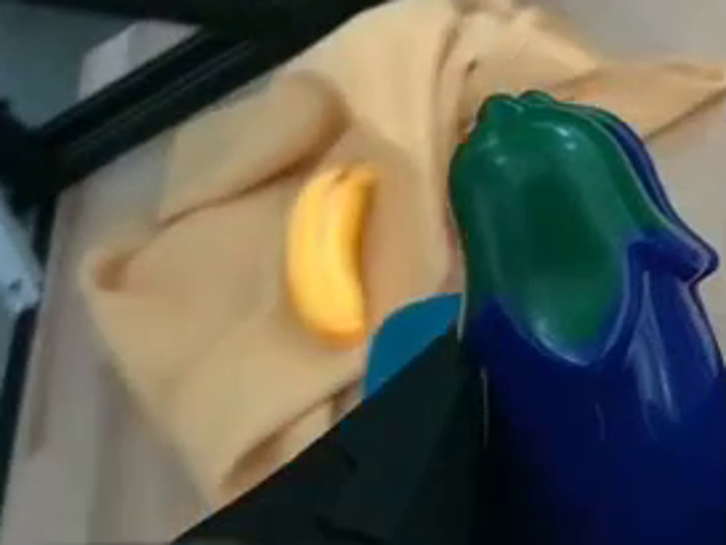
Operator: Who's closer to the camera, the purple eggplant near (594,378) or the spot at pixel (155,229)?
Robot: the purple eggplant near (594,378)
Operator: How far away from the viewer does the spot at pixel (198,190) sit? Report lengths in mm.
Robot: approx. 543 mm
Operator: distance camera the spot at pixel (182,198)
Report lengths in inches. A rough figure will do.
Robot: approx. 22 in
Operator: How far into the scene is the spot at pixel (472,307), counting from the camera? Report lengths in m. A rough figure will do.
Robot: approx. 0.10 m
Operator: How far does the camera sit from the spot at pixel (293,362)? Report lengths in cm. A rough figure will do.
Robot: approx. 44 cm
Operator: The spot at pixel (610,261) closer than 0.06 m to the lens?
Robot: no
